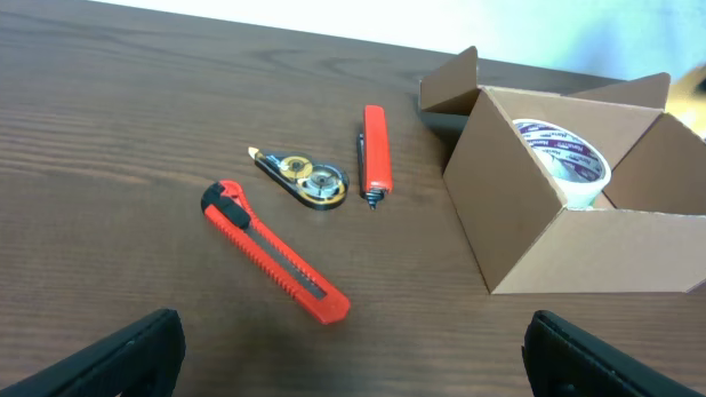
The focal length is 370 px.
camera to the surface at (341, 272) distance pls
271 millimeters
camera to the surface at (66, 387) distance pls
59 millimeters
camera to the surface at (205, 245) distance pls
266 millimeters
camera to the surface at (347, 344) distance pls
234 millimeters
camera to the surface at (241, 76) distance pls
440 millimeters
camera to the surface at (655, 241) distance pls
252 millimeters
